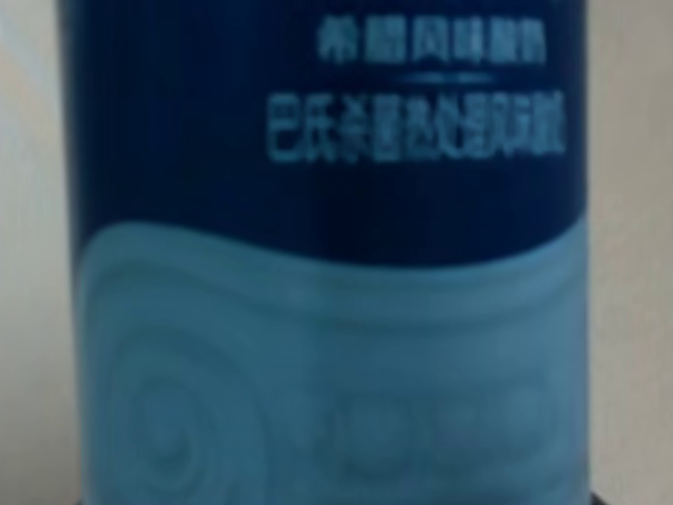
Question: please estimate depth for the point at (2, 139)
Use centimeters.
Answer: 33.9 cm

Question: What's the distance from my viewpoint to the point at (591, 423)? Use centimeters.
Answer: 34.0 cm

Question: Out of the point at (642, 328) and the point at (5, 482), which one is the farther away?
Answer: The point at (642, 328)

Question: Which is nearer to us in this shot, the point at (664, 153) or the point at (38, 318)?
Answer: The point at (38, 318)

